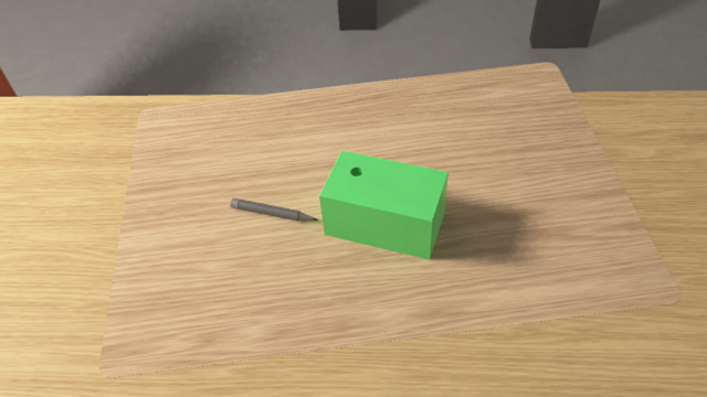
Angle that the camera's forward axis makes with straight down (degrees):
41
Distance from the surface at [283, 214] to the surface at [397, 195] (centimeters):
15.4
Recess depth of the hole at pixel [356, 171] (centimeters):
1.3
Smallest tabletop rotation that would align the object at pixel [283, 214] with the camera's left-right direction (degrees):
16
